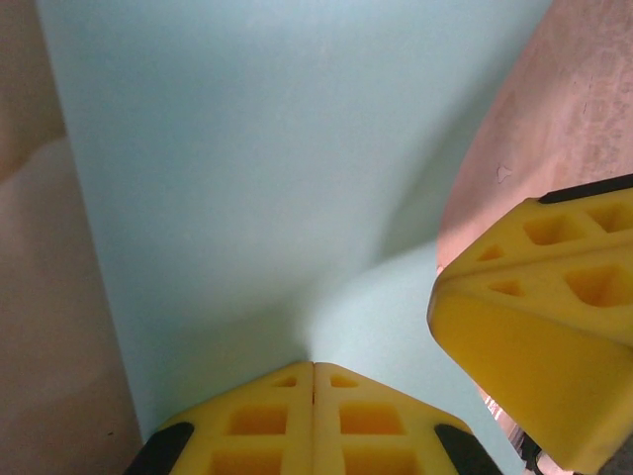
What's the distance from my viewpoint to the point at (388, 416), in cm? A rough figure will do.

7 cm or so.

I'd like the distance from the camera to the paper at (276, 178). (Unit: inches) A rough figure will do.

3 in from the camera.

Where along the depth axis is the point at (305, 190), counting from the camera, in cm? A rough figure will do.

Roughly 8 cm.

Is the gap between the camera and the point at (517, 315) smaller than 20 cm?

yes

